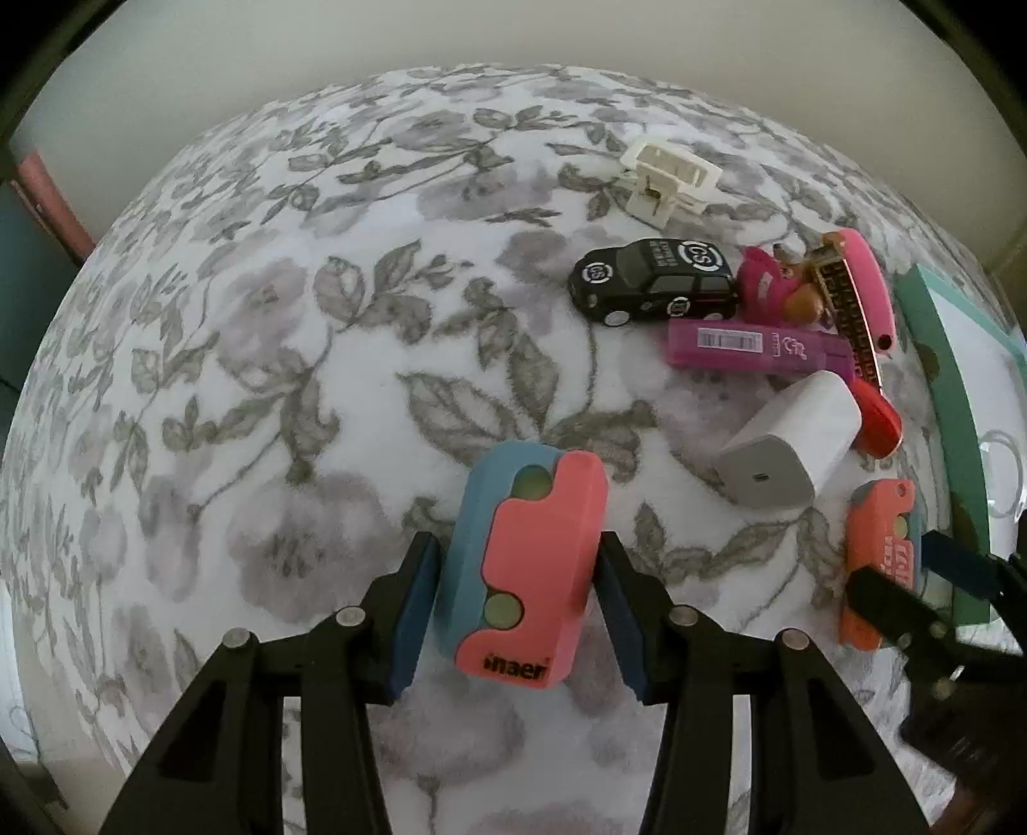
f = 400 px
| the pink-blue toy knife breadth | 4.2 cm |
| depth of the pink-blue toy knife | 10.1 cm |
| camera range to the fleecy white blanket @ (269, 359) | 15.4 cm |
